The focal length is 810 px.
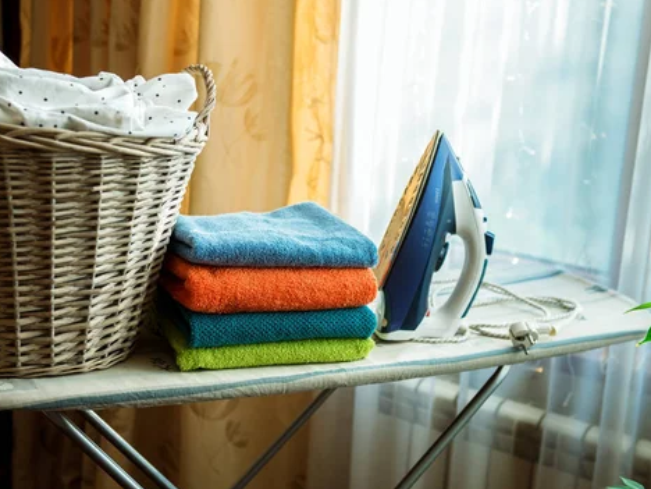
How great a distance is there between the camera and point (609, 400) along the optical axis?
1169 millimetres

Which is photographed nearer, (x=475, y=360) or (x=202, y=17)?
(x=475, y=360)

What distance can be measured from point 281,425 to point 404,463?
241mm

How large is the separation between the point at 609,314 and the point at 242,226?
0.52 meters

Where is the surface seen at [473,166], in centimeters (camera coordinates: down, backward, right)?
(-12, -130, 24)

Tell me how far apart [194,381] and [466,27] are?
0.76 m

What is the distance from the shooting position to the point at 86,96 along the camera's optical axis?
0.72 metres

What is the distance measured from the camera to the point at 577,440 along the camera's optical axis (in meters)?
1.21

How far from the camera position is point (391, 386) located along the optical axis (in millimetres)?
1401

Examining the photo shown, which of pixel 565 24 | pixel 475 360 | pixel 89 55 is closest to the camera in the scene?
pixel 475 360

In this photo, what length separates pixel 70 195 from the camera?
698 mm

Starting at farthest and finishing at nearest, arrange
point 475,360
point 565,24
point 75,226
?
point 565,24
point 475,360
point 75,226

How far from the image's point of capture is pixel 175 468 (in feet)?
5.19

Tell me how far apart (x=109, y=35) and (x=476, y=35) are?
0.73m

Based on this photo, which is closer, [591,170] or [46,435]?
[591,170]

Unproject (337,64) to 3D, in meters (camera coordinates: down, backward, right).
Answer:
(-0.30, -1.38, 0.02)

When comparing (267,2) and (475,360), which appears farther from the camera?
(267,2)

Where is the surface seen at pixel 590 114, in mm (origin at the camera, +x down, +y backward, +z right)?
(-191, -1208, 391)

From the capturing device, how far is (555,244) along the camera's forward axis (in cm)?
127

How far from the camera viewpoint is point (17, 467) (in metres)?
1.82

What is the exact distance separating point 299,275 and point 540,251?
585mm

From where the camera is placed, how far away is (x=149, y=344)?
34.8 inches

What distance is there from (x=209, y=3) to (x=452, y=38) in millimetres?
415
